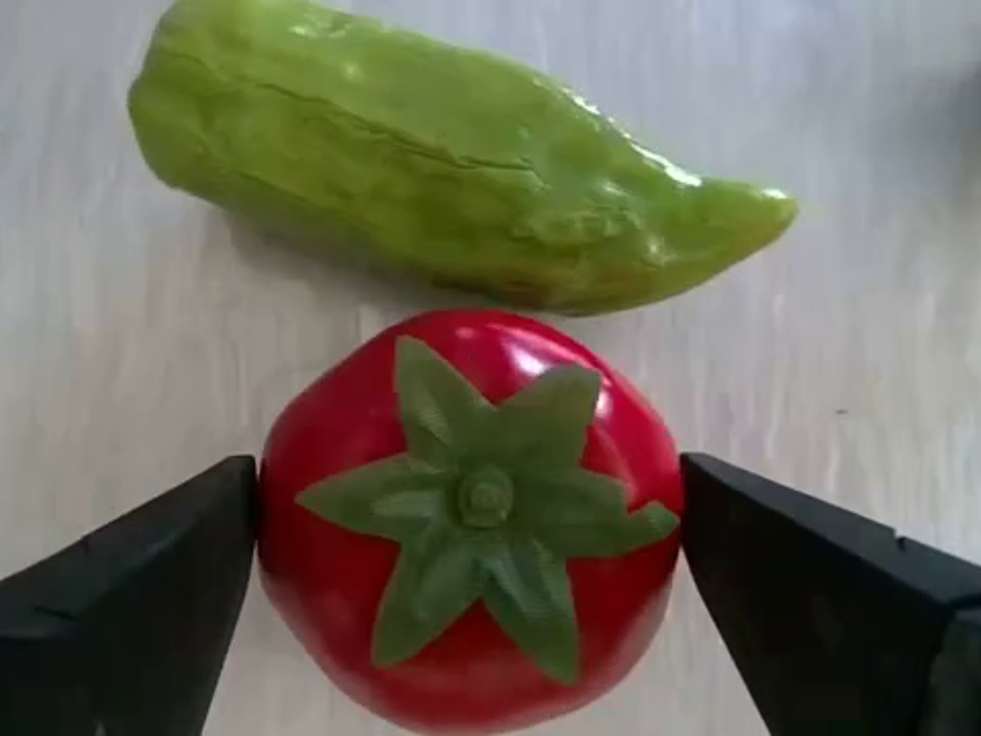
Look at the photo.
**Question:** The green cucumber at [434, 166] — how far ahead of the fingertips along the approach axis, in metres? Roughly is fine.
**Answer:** 0.03m

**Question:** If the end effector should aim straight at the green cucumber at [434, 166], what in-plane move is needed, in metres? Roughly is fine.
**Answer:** 0.01m left / 0.05m up

